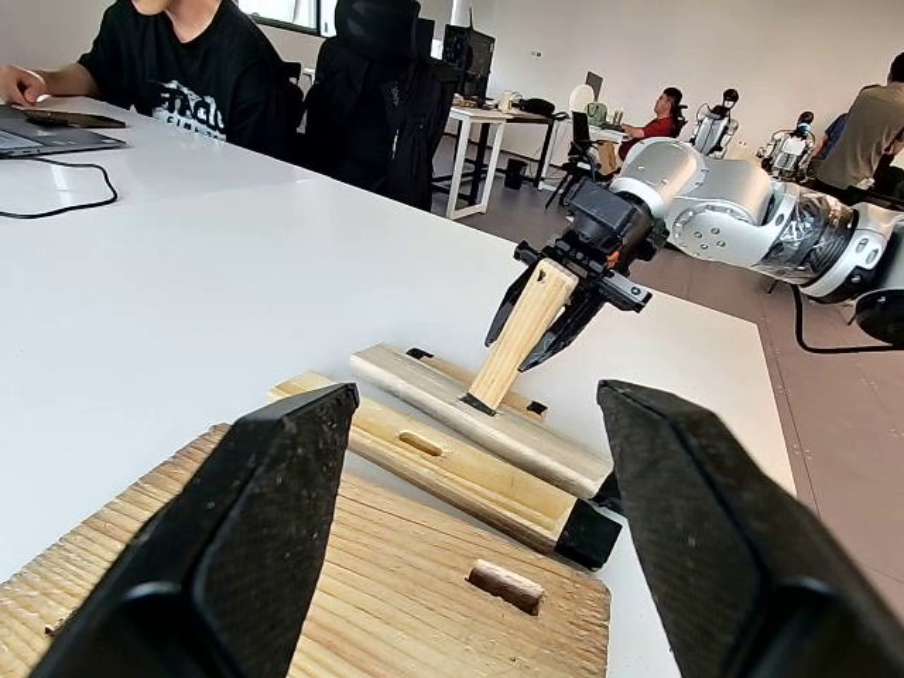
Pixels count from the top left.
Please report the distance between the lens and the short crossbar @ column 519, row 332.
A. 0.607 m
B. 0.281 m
B
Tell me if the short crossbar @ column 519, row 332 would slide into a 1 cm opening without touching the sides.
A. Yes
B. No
B
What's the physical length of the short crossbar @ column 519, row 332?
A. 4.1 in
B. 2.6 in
A
